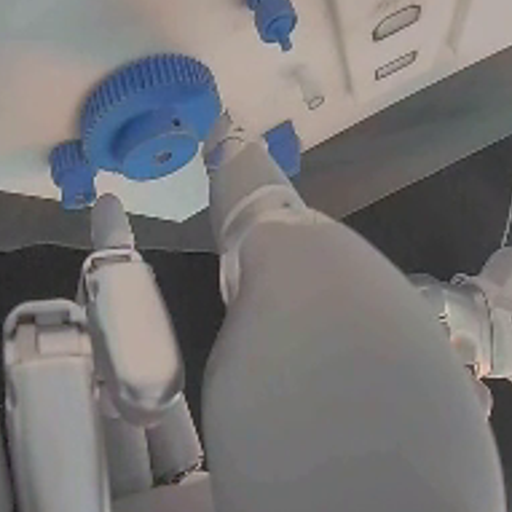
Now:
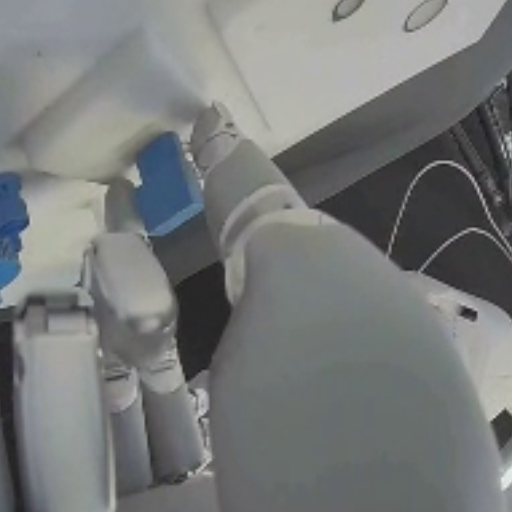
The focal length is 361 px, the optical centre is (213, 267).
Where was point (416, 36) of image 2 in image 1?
out of view
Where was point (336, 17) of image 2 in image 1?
out of view
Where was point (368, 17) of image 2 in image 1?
out of view
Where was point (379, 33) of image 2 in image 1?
out of view
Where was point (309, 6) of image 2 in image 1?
out of view
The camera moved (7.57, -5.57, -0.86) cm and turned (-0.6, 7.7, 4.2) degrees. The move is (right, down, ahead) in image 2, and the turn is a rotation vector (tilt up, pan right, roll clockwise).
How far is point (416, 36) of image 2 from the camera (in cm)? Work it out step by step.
Same point in image 1: out of view, so can't triangulate
Depth ≈ 14.3 cm
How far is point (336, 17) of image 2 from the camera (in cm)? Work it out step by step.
Same point in image 1: out of view, so can't triangulate
Depth ≈ 10.6 cm
